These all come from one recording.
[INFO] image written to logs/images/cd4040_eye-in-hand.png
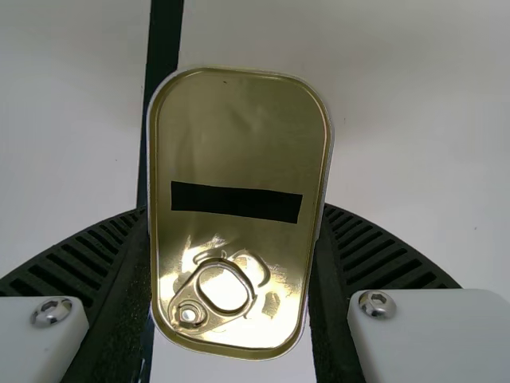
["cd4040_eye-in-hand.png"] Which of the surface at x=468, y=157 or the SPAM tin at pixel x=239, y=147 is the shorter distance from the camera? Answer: The SPAM tin at pixel x=239, y=147.
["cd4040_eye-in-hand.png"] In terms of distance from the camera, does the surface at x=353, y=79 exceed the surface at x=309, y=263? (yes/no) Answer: Yes.
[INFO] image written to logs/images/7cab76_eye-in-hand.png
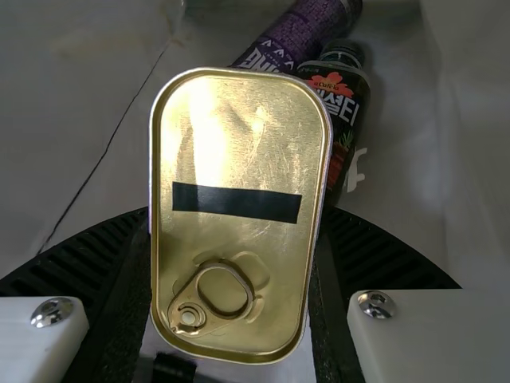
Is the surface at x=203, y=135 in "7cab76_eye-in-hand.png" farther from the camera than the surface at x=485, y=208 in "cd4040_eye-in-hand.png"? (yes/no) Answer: No.
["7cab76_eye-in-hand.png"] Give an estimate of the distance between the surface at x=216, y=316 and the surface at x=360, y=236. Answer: 53 millimetres.
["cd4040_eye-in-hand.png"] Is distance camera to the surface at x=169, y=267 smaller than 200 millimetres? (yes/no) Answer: Yes.
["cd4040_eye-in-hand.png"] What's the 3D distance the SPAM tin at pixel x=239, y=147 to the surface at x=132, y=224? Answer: 45 millimetres.
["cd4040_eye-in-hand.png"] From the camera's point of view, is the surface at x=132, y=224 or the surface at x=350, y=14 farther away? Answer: The surface at x=350, y=14.
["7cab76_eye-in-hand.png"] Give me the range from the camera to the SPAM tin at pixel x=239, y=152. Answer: 96 millimetres.
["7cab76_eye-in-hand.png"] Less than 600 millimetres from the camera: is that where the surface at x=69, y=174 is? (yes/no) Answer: Yes.
